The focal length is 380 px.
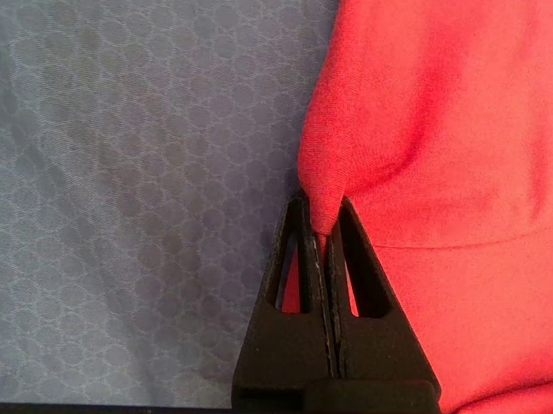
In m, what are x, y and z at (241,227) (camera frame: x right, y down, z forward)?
(-0.012, 0.007, 0.129)

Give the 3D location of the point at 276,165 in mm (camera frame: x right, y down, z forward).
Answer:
(0, -14, 131)

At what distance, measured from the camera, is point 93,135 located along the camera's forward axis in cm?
11.9

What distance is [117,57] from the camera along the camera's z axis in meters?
0.120

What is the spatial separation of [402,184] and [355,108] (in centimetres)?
3.2

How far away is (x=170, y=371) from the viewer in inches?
4.77

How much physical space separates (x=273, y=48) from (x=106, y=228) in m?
0.082

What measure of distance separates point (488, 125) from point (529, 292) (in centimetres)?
7.4

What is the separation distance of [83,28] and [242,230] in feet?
0.264

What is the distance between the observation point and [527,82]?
14.0 centimetres

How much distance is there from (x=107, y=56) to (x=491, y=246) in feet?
0.504

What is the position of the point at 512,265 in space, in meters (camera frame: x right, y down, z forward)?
(0.097, 0.024, 0.150)

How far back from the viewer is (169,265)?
124 mm

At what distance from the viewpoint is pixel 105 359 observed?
0.390 feet

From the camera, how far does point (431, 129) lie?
0.437 ft

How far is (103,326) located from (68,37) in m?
0.091

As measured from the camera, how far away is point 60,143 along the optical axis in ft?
0.386

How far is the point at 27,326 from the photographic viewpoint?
117 millimetres
